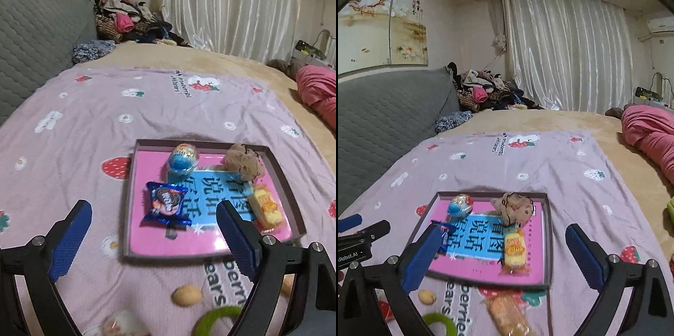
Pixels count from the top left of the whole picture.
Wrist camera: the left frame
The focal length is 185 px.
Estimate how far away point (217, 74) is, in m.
0.821
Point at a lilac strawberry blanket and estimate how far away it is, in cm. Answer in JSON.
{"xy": [87, 139], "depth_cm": 39.4}
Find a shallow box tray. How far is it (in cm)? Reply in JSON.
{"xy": [280, 176], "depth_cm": 32.3}
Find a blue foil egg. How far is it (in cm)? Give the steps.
Location: (183, 158)
Opposite edges: (171, 154), (197, 164)
Size in pixels = √((197 − 171)² + (164 − 154)²) = 28 px
Physical size ≈ 5.0 cm
Distance from the camera = focal length × physical size ÷ size in pixels = 185 × 5.0 ÷ 28 = 33.0 cm
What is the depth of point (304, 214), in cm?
26.9
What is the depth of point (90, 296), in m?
0.173
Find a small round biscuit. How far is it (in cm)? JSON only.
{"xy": [186, 295], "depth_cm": 17.5}
